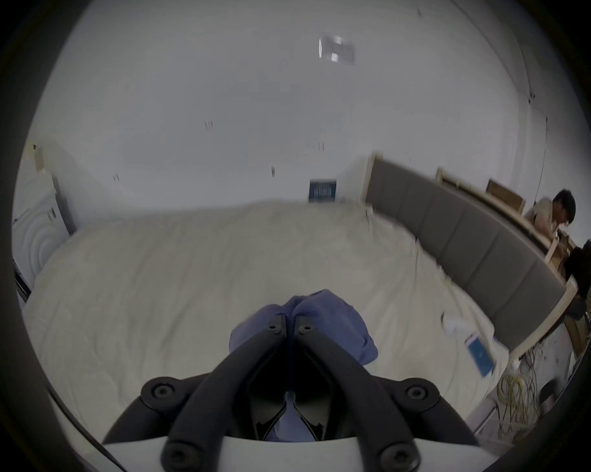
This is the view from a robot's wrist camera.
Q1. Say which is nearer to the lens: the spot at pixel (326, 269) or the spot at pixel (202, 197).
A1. the spot at pixel (326, 269)

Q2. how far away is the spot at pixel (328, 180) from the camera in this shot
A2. roughly 108.3 cm

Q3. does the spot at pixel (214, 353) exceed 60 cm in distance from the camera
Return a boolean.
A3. false

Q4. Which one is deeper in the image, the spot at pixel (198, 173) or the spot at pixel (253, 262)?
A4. the spot at pixel (198, 173)

